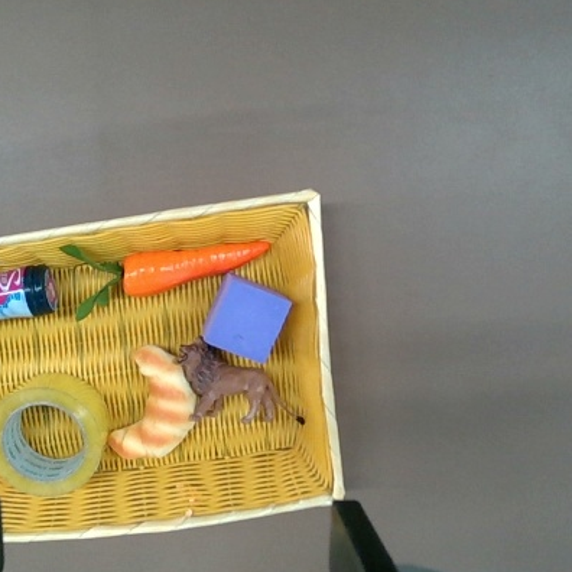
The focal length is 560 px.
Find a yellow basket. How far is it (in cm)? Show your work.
Position in the image: (236, 470)
Opposite edges: (99, 222), (144, 531)
Span in the image = sqrt((144 - 99)^2 + (531 - 222)^2) = 312 px
Real span: about 29.1 cm
Depth = focal length * real span / span in the image = 560 * 29.1 / 312 = 52.2 cm
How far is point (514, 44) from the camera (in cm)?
52.2
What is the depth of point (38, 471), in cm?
54.8
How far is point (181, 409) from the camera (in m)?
0.535
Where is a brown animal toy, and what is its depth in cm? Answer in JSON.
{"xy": [213, 379], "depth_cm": 53.4}
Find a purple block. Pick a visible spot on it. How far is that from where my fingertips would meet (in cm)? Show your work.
Where the fingertips would meet: at (171, 513), depth: about 16.4 cm
Purple block: at (249, 314), depth: about 49.3 cm
Ahead = object depth - fingertip depth = 49.3 - 16.4 = 32.9 cm
Right of the fingertips: about 4.6 cm
Down from the fingertips: about -5.6 cm
Total distance = sqrt(ahead^2 + right^2 + down^2) = sqrt(32.9^2 + 4.6^2 + (-5.6)^2) = 33.7 cm
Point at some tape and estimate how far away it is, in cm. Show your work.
Position in the image: (39, 474)
Opposite edges: (27, 491), (66, 374)
Span in the image = sqrt((66 - 27)^2 + (491 - 374)^2) = 123 px
Real span: about 11.7 cm
Depth = focal length * real span / span in the image = 560 * 11.7 / 123 = 53.3 cm
